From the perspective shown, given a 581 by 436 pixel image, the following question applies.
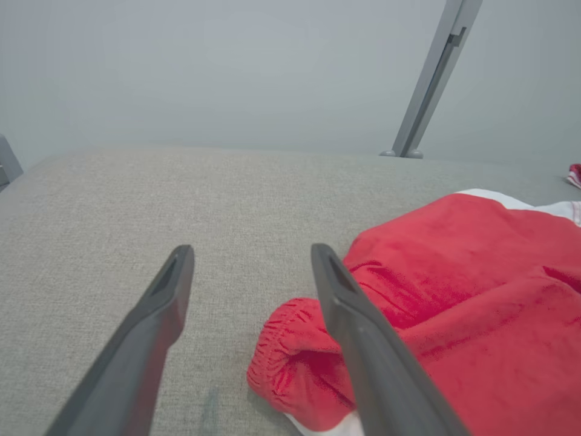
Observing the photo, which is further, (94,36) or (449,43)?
(449,43)

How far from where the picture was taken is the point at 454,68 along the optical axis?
0.65 metres

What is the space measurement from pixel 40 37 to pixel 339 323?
2.533ft

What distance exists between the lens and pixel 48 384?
16.1 centimetres

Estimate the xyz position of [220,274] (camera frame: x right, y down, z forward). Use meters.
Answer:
(-0.056, 0.045, 0.233)

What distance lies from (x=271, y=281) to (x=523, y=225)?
0.817 feet

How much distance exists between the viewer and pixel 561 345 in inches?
7.28

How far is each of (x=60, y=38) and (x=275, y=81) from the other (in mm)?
427

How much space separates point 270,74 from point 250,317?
21.53 inches

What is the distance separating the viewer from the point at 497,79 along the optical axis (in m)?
0.67

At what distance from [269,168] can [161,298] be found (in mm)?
318

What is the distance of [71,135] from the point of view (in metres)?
0.66

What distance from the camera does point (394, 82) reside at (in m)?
0.65

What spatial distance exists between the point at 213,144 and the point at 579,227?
638mm

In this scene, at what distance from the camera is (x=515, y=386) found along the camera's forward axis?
0.547 ft

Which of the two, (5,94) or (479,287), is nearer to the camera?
(479,287)

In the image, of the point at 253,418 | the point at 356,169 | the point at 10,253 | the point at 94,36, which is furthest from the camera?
the point at 94,36

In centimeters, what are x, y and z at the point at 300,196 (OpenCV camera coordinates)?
(1.1, -2.3, 32.9)

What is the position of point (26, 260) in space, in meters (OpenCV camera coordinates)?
(-0.225, 0.036, 0.228)

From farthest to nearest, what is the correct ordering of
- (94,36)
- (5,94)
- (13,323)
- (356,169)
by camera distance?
(5,94) → (94,36) → (356,169) → (13,323)

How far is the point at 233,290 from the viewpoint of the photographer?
22.3 cm

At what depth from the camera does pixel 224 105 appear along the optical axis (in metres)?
0.65

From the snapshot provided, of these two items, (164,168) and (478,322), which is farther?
(164,168)
